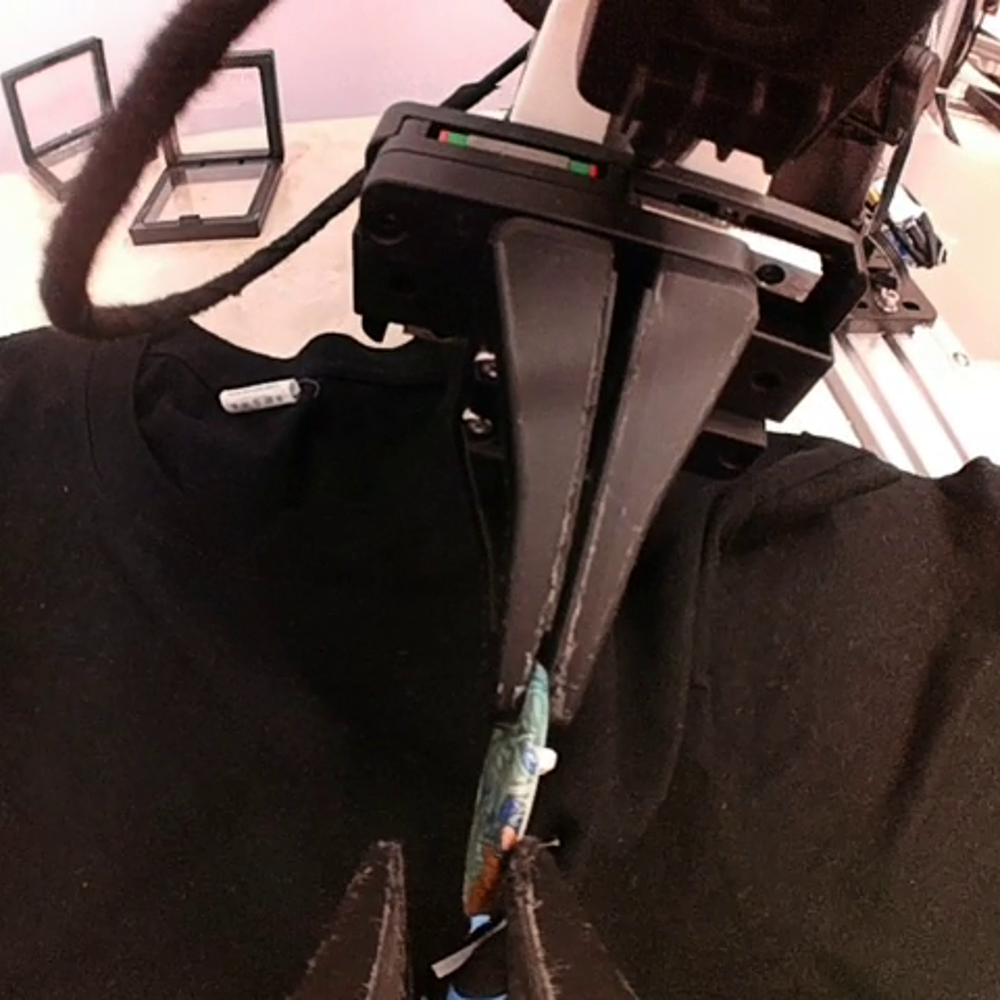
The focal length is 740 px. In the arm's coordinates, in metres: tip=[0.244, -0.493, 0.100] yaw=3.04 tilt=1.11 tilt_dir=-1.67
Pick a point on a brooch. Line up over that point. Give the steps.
Brooch: pixel (511, 782)
Spot straight below the gripper: (454, 918)
Gap right in the picture ≈ 0.008 m
Gap up in the picture ≈ 0.012 m
Picture right, in the arm's axes = (cos(yaw), sin(yaw)) = (cos(3.04), sin(3.04)) = (-0.995, 0.101)
Picture up, in the arm's axes = (-sin(yaw), cos(yaw)) = (-0.101, -0.995)
Move = gap right × picture right + gap up × picture up = 0.008 × (-0.995, 0.101) + 0.012 × (-0.101, -0.995) = (-0.009, -0.011) m
Target = tip + move = (0.244, -0.493) + (-0.009, -0.011) = (0.235, -0.504) m
Length of the move = √((-0.009)² + (-0.011)²) = 0.014 m
Lined up before moving (within 0.02 m)? 0.014 < 0.02, so yes
